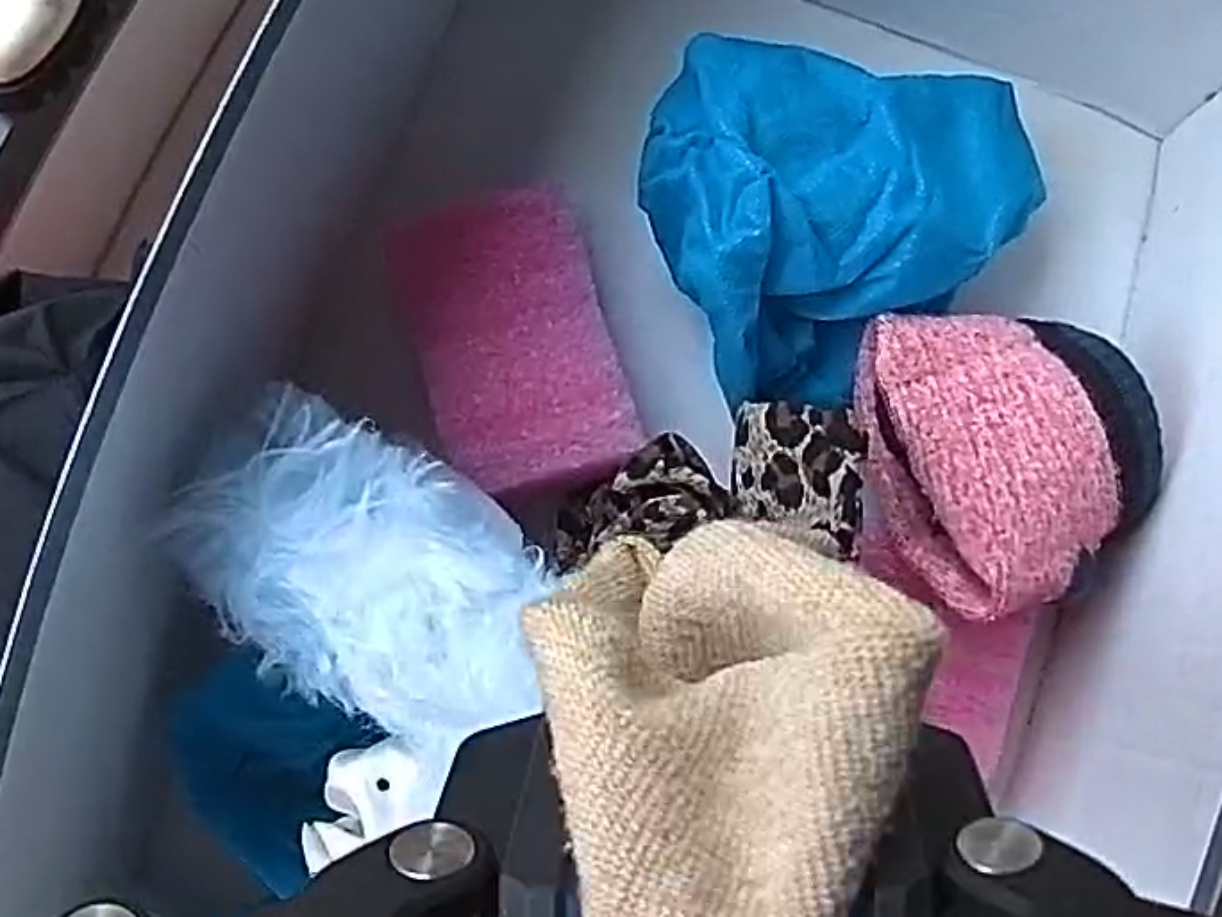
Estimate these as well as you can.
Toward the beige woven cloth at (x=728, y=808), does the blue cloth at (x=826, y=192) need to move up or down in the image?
Down.

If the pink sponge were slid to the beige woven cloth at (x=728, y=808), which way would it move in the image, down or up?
Down.

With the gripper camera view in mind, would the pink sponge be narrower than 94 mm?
Yes.

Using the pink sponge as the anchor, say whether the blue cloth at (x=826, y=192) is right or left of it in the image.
Right.

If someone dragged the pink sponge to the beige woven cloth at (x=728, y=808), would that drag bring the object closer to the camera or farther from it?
Closer.

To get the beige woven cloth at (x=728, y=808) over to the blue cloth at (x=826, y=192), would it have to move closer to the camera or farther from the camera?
Farther.

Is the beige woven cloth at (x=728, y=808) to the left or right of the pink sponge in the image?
Right.

